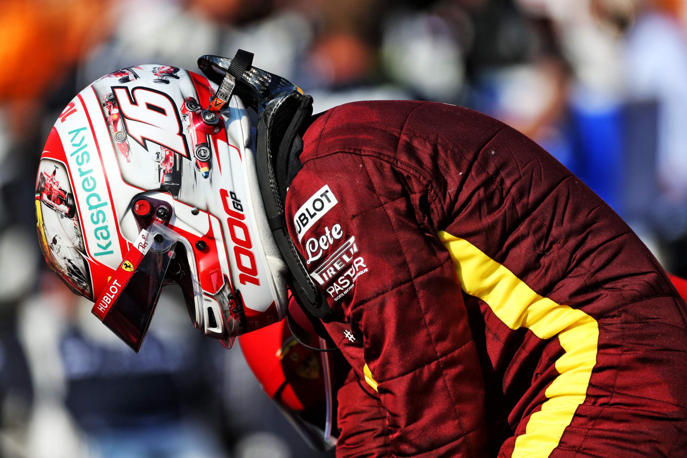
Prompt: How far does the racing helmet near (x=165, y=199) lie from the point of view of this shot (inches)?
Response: Somewhere near 38.9 in.

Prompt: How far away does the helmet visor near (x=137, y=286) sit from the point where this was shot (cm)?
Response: I'd say 100.6 cm.

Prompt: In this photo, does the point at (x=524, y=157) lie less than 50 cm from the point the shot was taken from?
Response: no

